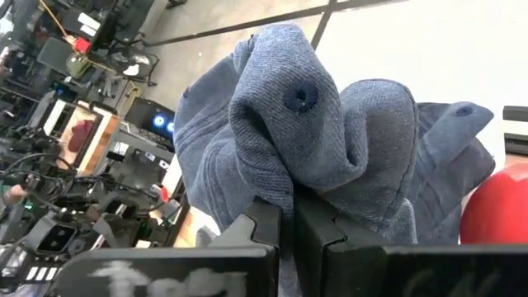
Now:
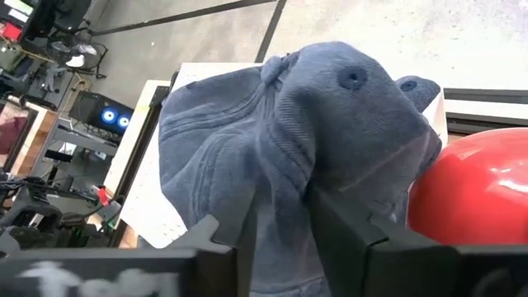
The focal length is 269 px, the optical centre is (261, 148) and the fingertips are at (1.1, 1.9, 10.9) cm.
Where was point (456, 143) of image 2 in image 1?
[515, 165]
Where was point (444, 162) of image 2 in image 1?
[495, 181]
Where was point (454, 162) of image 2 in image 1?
[507, 181]
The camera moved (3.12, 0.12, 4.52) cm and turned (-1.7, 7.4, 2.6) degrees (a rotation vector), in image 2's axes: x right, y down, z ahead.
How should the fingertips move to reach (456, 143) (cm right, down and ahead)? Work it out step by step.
In image 1: (515, 165)
Lens distortion: small
Without the rotation = (515, 165) rotated by (1.7, -7.4, -2.6) degrees = (456, 146)
Disparity in y = 146 - 143 = 3 px, too small to triangulate
Estimated depth ~ 15.2 cm
Right of the camera ~ 11.2 cm
Down from the camera ~ -0.2 cm
Offset = (right, down, depth) - fingertips = (11.2, -0.2, 15.2) - (1.1, 1.9, 10.9) = (10.1, -2.1, 4.3) cm
Between the fingers? no
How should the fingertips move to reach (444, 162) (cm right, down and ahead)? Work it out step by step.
In image 1: (495, 181)
Lens distortion: small
Without the rotation = (495, 181) rotated by (1.7, -7.4, -2.6) degrees = (440, 161)
Disparity in x = 440 - 444 = -4 px, too small to triangulate
Estimated depth ~ 14.4 cm
Right of the camera = (x - centre x) * depth / focal length = (444 - 261) * 14.4 / 269 = 9.8 cm
Down from the camera = (y - centre y) * depth / focal length = (162 - 148) * 14.4 / 269 = 0.7 cm
Offset = (right, down, depth) - fingertips = (9.8, 0.7, 14.4) - (1.1, 1.9, 10.9) = (8.7, -1.2, 3.5) cm
Between the fingers? no
